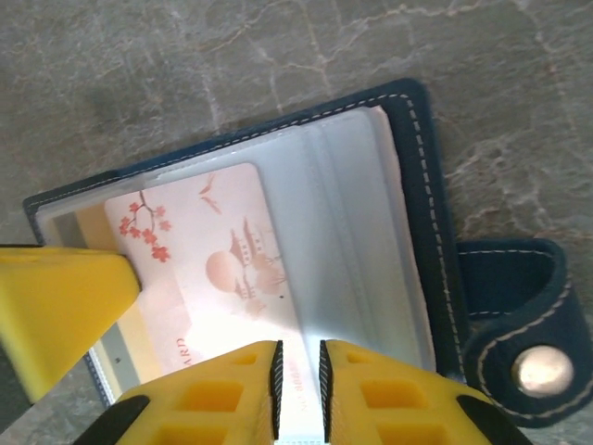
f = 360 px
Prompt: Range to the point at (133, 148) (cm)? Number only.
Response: 12.2

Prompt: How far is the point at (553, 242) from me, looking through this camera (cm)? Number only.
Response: 8.1

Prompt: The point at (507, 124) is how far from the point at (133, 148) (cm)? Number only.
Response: 11.1

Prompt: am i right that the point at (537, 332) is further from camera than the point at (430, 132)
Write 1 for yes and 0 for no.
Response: 0

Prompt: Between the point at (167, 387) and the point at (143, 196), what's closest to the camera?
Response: point at (167, 387)

